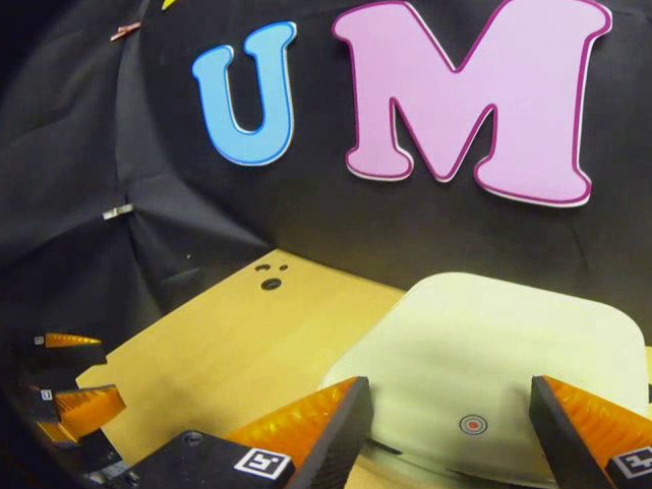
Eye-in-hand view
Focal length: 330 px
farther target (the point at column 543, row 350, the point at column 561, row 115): the point at column 561, row 115
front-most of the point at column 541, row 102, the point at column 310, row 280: the point at column 541, row 102
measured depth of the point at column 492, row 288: 243 mm
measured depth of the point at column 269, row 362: 558 mm
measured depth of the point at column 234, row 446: 81 mm
